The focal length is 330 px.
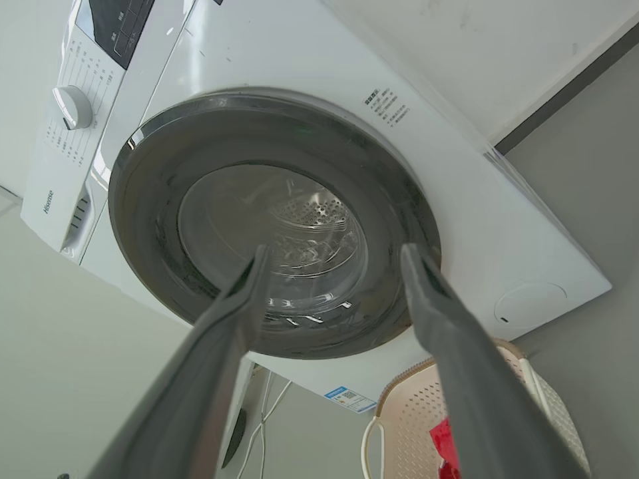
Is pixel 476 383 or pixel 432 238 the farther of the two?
pixel 432 238

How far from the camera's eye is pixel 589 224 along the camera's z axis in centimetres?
62.1

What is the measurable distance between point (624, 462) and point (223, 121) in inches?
25.88

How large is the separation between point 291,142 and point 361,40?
5.00 inches

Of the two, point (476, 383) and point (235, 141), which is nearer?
point (476, 383)

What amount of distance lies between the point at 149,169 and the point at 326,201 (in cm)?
24.9

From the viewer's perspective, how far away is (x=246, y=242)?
1.923ft

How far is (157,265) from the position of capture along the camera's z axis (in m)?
0.546

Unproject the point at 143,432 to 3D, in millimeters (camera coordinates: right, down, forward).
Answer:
(-31, 34, 59)

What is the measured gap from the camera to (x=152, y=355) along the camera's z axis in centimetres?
127.9

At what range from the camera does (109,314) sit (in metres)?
1.278

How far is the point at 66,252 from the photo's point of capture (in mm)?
597

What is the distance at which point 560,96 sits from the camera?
84.5 centimetres

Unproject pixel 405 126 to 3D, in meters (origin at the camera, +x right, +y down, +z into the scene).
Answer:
(0.101, -0.134, 0.383)

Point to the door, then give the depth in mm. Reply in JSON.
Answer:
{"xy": [271, 219], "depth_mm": 568}

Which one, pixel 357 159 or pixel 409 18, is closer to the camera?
pixel 357 159

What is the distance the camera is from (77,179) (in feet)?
1.694

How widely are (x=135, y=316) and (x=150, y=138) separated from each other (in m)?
1.154
